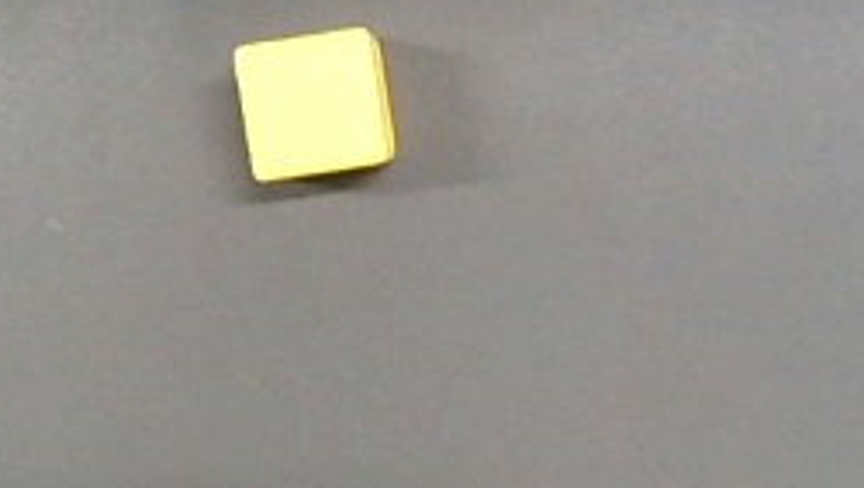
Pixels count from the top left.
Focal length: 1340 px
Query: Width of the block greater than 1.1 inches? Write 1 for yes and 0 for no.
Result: 1
